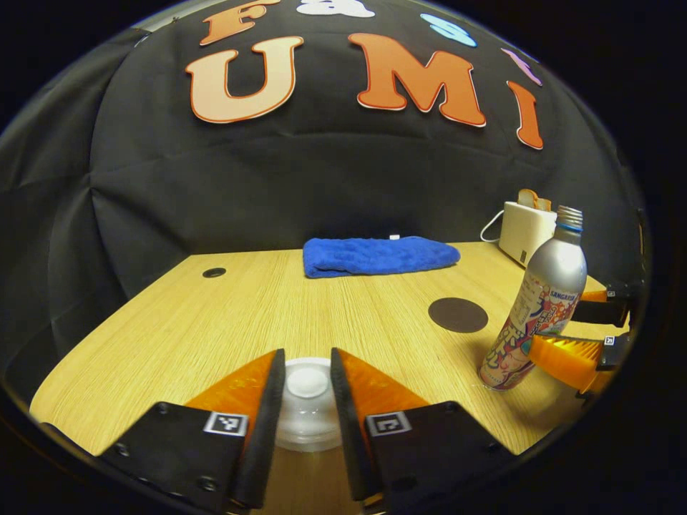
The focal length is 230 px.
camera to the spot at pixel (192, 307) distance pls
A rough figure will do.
The camera is 12 in from the spot at pixel (192, 307).
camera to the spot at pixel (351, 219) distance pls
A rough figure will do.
The camera is 23 in from the spot at pixel (351, 219).
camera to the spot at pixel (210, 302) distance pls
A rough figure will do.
The camera is 13 in from the spot at pixel (210, 302).
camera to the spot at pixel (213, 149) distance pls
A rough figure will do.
The camera is 17 in from the spot at pixel (213, 149).
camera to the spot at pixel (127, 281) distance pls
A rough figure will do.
The camera is 18 in from the spot at pixel (127, 281).
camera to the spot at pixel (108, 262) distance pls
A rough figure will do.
The camera is 16 in from the spot at pixel (108, 262).
